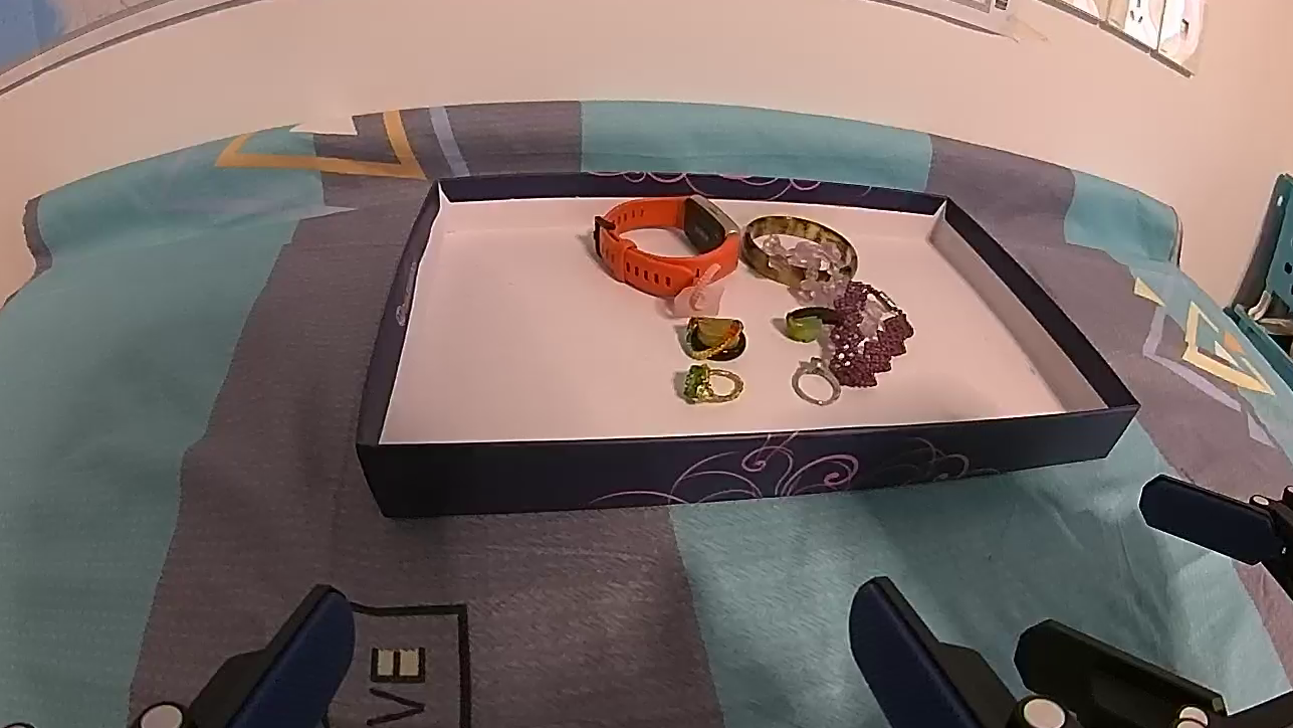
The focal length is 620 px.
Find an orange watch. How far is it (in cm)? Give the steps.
Location: (714, 237)
Opposite edges: (595, 251), (740, 243)
Span in the image = √((740 - 595)² + (251 - 243)²) = 145 px
True span ≈ 6.6 cm
Depth = focal length · true span / span in the image = 620 · 6.6 / 145 = 28.2 cm
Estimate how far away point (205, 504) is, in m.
0.178
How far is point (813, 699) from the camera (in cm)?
14.4
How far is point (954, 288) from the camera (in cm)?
29.6
